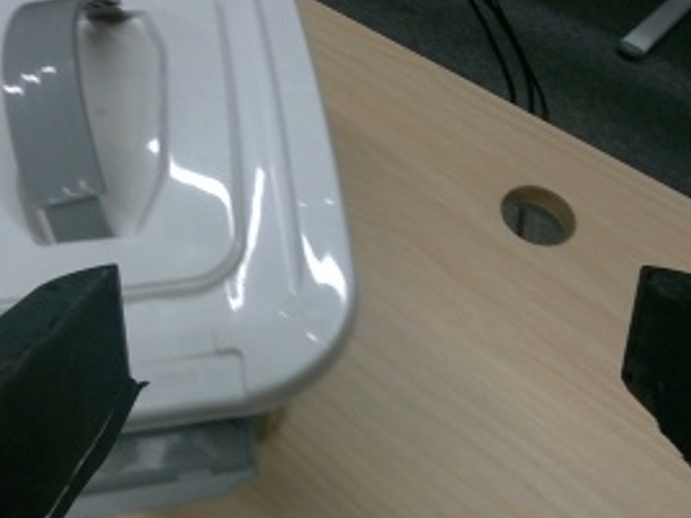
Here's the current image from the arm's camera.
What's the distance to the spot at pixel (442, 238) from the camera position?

The spot at pixel (442, 238) sits about 0.354 m away.

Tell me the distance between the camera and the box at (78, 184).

The box at (78, 184) sits about 0.181 m away.

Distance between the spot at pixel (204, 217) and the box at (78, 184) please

Around 0.042 m, point to point.

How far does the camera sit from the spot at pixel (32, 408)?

0.063 m.

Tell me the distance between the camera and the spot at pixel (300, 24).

I'd say 0.249 m.

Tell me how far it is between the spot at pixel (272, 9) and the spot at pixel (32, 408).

It's about 0.231 m.

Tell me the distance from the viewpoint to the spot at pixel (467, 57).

1.480 m, roughly.

